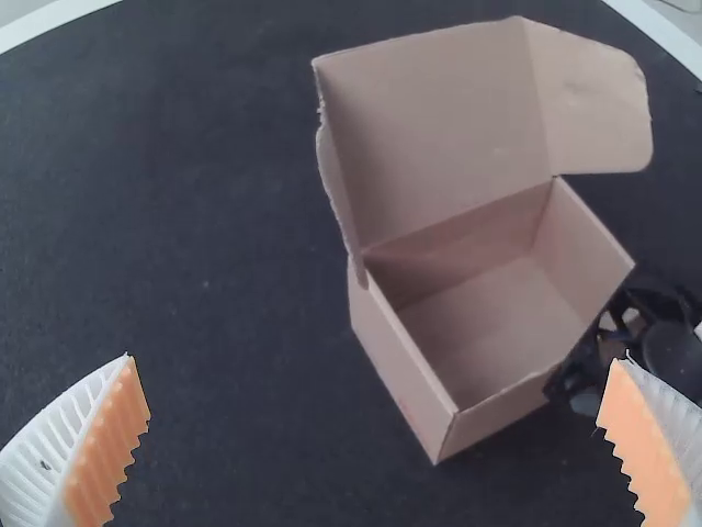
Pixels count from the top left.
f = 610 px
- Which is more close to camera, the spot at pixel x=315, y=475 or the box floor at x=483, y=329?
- the spot at pixel x=315, y=475
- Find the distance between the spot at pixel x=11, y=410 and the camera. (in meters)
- approximately 0.393 m
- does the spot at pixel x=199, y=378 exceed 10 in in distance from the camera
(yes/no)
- yes
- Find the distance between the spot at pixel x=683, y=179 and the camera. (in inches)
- approximately 22.9 in
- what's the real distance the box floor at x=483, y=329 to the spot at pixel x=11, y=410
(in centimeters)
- approximately 39.1 cm
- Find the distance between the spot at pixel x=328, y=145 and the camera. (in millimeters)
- approximately 312 mm
